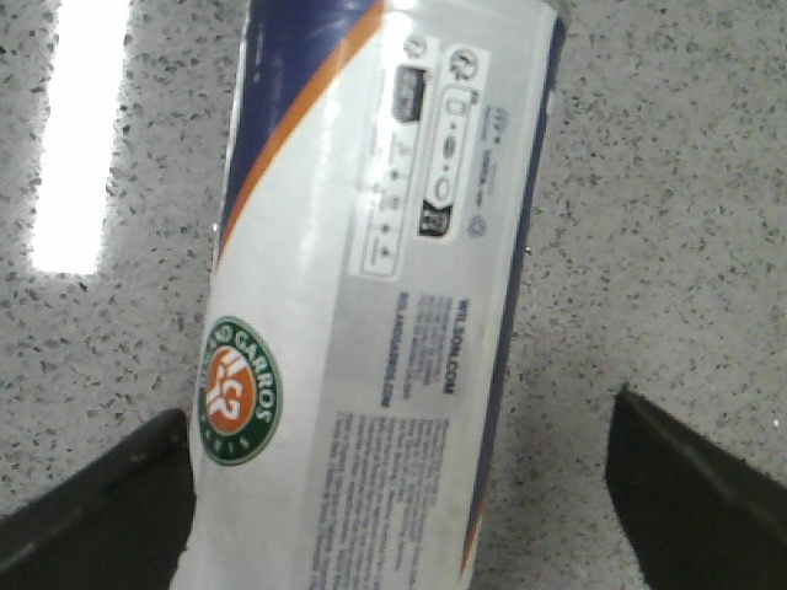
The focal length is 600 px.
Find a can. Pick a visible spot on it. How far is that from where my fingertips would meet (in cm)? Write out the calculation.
Where the fingertips would meet: pixel (405, 446), depth ~ 11.7 cm
Can: pixel (389, 119), depth ~ 9.7 cm
Ahead = object depth - fingertip depth = 9.7 - 11.7 = -2.0 cm
Right of the fingertips ~ -0.3 cm
Down from the fingertips ~ -5.8 cm
Straight-line distance = sqrt(ahead**2 + right**2 + down**2) = sqrt((-2.0)**2 + (-0.3)**2 + (-5.8)**2) = 6.1 cm
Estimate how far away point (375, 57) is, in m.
0.095
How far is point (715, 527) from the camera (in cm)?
8.1
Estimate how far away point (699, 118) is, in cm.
21.5
